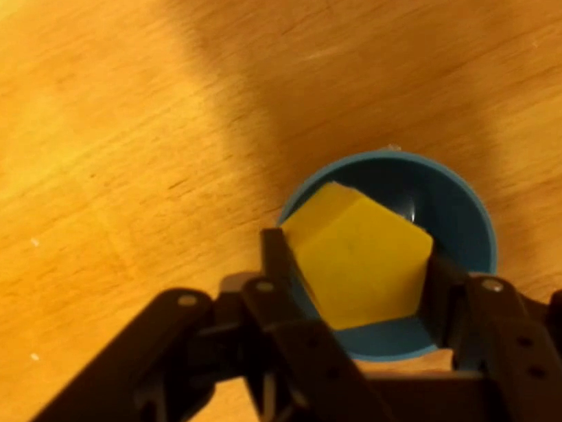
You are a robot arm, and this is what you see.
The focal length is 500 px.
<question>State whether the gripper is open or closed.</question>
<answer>Closed around an object</answer>
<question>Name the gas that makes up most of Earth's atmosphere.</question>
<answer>Nitrogen</answer>
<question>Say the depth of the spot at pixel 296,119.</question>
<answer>approximately 0.265 m</answer>
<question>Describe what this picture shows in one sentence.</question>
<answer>A black gripper holds a yellow block over a round blue container on a wooden surface.</answer>
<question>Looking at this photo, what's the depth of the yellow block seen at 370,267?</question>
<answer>approximately 0.151 m</answer>
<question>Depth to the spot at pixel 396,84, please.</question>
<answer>approximately 0.256 m</answer>
